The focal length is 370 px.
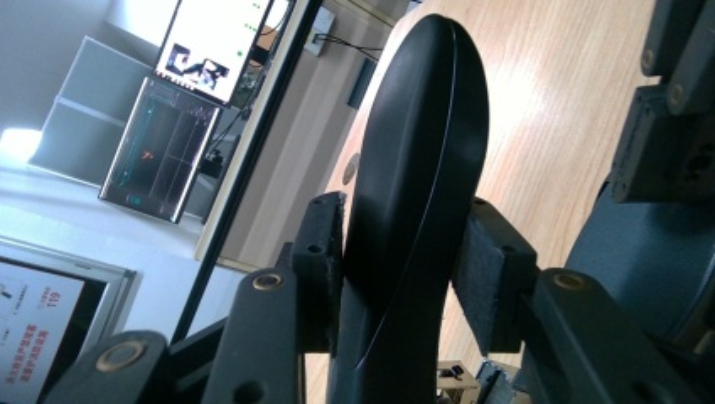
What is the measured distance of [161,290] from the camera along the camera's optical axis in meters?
1.41

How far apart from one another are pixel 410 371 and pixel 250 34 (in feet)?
6.55

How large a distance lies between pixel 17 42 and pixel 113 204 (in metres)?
1.11

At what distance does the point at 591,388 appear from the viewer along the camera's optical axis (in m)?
0.05

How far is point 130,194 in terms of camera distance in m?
1.76

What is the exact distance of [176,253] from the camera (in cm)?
143.0

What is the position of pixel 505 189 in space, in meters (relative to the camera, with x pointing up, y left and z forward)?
(0.008, -0.091, 0.228)

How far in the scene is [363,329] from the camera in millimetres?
86

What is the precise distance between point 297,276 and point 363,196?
0.03m

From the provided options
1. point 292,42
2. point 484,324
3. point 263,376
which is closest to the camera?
point 263,376

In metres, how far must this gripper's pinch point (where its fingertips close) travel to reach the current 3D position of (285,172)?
1.48

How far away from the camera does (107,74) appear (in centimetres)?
193.0

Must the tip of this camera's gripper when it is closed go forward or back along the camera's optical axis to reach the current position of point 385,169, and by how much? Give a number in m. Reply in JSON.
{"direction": "back", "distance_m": 0.029}

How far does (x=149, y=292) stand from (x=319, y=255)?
157.9 centimetres

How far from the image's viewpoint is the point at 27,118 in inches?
77.67

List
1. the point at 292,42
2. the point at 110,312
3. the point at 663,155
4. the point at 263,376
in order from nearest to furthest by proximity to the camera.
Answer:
the point at 263,376
the point at 663,155
the point at 292,42
the point at 110,312

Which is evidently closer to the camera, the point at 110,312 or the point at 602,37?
the point at 602,37

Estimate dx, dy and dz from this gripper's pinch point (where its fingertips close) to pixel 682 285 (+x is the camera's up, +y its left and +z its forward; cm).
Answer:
(-2.0, -9.6, 0.5)

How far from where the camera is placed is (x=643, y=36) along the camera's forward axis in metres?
0.18

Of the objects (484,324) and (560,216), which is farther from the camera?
(560,216)

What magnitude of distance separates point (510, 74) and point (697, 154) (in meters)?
0.18

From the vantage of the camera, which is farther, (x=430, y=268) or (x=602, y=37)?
(x=602, y=37)

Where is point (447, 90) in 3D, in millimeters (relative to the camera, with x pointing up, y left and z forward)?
(24, -19, 78)

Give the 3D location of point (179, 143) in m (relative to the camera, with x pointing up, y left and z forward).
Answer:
(0.286, 0.882, 1.801)

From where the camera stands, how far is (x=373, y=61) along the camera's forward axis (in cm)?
161.8

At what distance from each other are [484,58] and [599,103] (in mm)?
134

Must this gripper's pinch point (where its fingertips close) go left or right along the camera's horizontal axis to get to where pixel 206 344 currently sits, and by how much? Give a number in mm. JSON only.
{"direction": "left", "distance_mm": 38}
